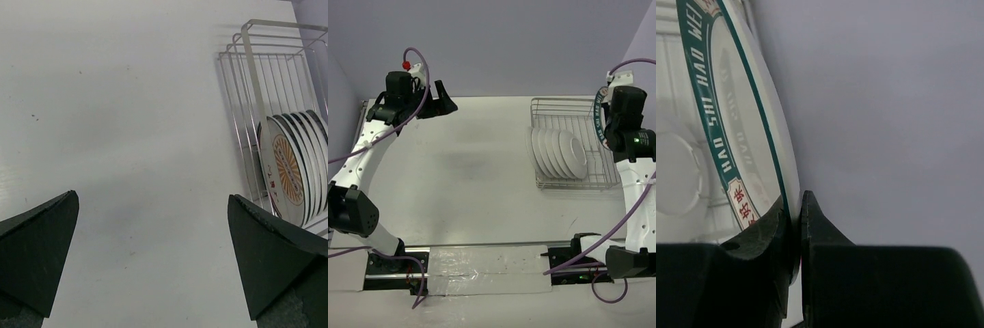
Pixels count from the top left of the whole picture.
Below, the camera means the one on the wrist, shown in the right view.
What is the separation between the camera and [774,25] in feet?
1.772

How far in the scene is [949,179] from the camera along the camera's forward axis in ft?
0.945

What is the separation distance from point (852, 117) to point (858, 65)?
0.235 feet

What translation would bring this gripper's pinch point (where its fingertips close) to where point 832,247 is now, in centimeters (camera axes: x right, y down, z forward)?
(1.4, -0.7, -11.5)

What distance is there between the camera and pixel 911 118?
311mm

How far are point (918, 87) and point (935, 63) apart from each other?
0.099ft

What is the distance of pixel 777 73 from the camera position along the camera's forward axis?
1.856 ft

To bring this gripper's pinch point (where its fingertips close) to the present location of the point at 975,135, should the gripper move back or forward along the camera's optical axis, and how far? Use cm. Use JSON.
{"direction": "forward", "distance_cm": 10.8}

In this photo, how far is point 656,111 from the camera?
1.138 feet

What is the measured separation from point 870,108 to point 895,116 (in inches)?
1.72

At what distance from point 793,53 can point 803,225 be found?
0.466 metres

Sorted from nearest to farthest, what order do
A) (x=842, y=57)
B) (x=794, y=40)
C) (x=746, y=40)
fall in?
(x=746, y=40) → (x=842, y=57) → (x=794, y=40)

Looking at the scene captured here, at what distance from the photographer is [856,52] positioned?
1.190 feet

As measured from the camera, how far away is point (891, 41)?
0.313m

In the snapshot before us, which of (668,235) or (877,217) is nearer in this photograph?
(668,235)

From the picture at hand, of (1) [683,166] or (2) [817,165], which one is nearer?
(1) [683,166]

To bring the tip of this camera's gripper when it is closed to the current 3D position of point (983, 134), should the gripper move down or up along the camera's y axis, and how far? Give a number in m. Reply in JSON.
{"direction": "up", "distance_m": 0.044}

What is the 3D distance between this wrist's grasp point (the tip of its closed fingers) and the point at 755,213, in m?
0.072

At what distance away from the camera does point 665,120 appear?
1.153 feet

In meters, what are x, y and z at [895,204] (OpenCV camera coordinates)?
(0.099, 0.054, 0.360)

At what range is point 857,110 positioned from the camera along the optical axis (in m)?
0.384

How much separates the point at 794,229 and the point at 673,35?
496mm

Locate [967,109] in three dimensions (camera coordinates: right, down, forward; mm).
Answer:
(139, -52, 257)

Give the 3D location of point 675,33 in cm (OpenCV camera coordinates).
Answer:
(-25.7, -23.1, 45.8)

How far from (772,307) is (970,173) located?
25.6 centimetres

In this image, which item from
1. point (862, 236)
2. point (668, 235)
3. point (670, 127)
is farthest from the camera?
point (862, 236)

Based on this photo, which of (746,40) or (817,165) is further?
(817,165)
